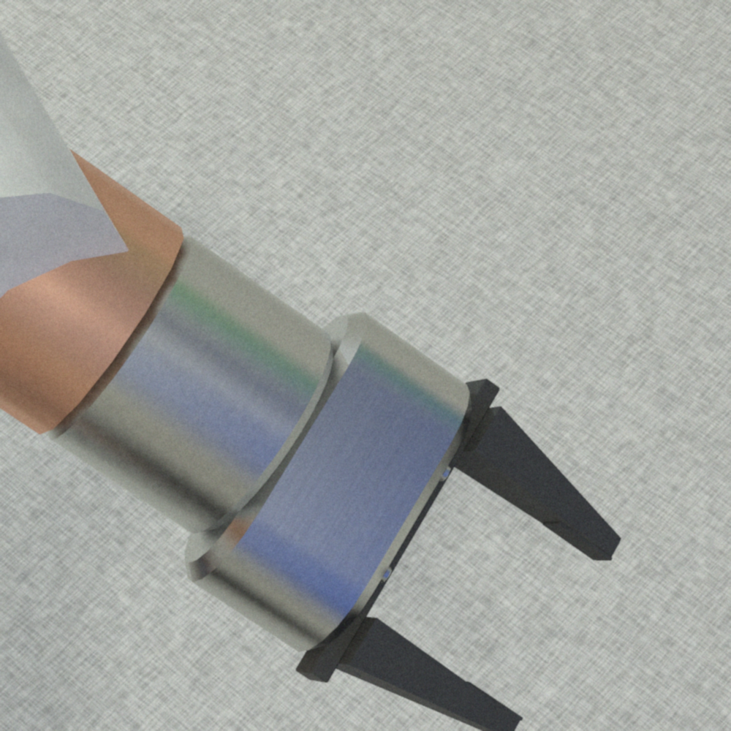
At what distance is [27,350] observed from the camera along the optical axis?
0.57 meters

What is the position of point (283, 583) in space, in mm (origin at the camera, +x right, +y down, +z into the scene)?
(-23, 60, 596)

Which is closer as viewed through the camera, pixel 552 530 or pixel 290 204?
pixel 552 530

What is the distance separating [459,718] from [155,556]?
2.900ft

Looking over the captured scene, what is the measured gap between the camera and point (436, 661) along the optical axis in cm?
61.8

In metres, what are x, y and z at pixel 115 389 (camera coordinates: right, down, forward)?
(-0.067, 0.006, 0.574)

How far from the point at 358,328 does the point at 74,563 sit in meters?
0.92

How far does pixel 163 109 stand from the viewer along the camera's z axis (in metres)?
1.71

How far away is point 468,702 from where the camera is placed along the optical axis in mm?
623

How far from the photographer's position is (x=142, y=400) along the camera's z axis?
0.57 meters

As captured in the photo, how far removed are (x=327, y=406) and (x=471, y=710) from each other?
101 millimetres

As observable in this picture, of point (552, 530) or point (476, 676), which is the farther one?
point (476, 676)

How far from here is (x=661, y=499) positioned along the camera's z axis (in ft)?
4.98

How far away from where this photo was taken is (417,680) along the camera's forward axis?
61.5 cm

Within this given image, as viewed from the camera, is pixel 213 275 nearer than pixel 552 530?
Yes

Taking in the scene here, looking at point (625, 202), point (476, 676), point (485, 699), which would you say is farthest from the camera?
point (625, 202)

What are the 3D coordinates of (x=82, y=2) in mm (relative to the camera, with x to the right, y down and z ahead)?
(-233, -300, 1777)

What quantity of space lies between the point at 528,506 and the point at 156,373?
0.13 metres

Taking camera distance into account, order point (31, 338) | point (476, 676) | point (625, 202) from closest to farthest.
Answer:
1. point (31, 338)
2. point (476, 676)
3. point (625, 202)

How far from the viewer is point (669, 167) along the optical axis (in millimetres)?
1677

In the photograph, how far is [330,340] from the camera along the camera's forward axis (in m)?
0.61

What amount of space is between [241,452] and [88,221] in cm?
7.6

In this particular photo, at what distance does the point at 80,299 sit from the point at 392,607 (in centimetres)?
92.9
